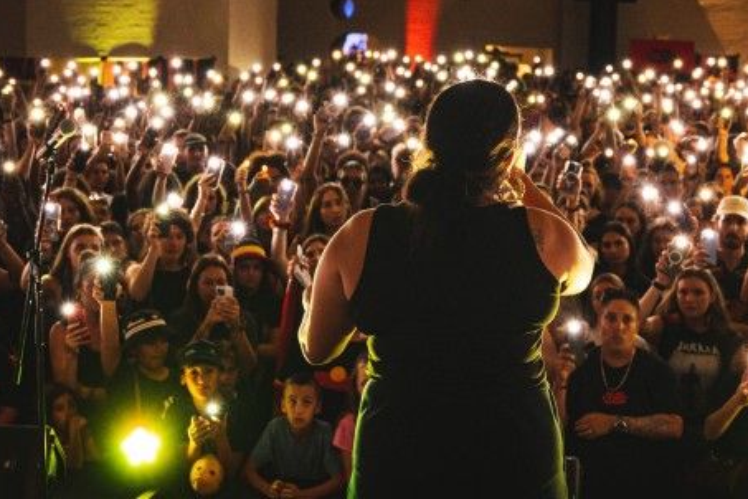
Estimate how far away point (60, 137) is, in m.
4.031
